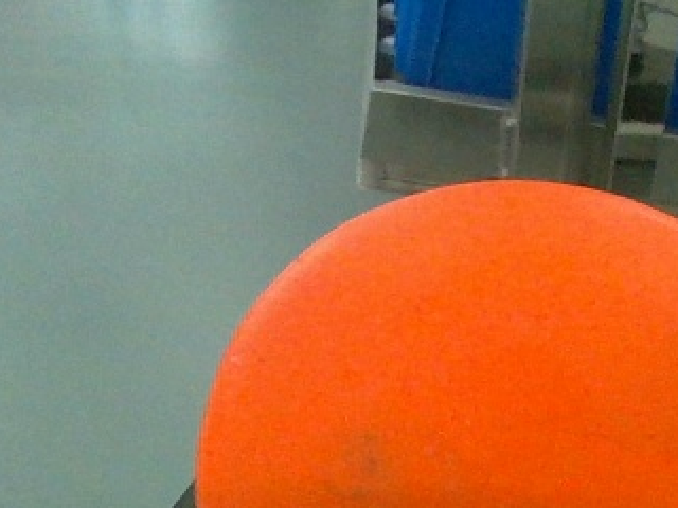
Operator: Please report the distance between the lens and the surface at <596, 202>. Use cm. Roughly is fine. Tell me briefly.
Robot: Depth: 7 cm.
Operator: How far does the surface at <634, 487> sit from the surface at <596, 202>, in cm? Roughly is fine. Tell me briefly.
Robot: About 2 cm.
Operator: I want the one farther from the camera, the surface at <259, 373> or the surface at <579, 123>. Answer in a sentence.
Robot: The surface at <579, 123> is deeper.
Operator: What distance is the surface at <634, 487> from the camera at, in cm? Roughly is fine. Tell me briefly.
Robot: 6 cm.
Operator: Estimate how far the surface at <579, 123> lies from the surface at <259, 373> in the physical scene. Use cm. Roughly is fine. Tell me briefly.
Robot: 69 cm or so.
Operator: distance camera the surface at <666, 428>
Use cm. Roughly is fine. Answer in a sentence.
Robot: It's roughly 6 cm from the lens.
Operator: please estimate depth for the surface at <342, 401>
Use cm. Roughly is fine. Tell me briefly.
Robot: About 7 cm.
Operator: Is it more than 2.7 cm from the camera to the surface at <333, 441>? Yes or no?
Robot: yes
